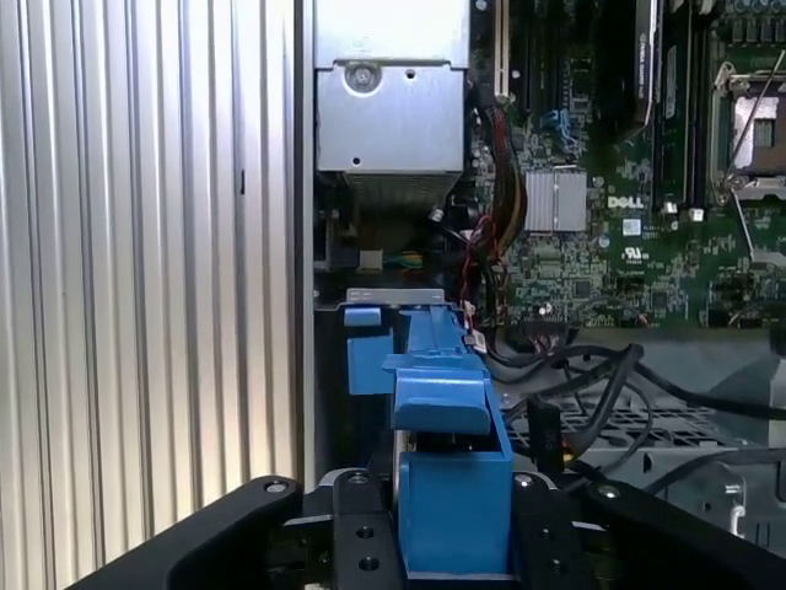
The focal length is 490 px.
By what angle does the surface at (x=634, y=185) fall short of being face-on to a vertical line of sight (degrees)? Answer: 3
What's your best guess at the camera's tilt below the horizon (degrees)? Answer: 87
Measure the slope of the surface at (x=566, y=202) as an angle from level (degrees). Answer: 5
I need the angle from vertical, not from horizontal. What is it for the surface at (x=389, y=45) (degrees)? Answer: 87
